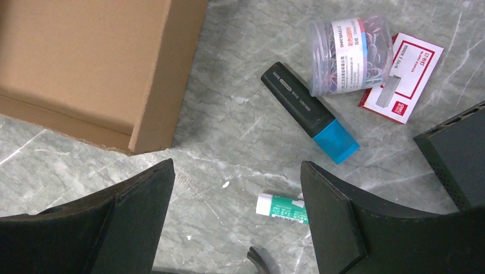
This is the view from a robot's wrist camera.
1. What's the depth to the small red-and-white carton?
20.7 centimetres.
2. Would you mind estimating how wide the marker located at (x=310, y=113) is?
Approximately 2.6 centimetres.
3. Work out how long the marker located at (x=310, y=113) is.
About 10.4 centimetres.
